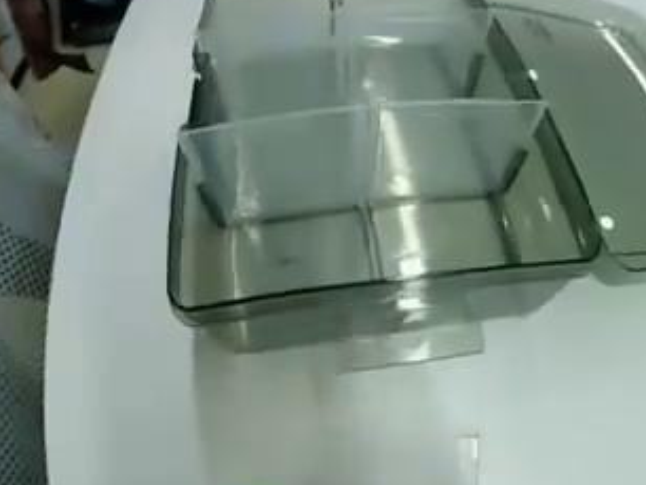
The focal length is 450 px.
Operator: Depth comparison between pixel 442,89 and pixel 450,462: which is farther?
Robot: pixel 442,89
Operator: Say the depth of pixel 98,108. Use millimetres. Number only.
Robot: 214
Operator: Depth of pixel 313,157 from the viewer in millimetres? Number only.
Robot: 140
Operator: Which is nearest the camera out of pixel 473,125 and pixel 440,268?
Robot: pixel 473,125
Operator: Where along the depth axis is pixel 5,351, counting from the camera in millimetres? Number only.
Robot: 145
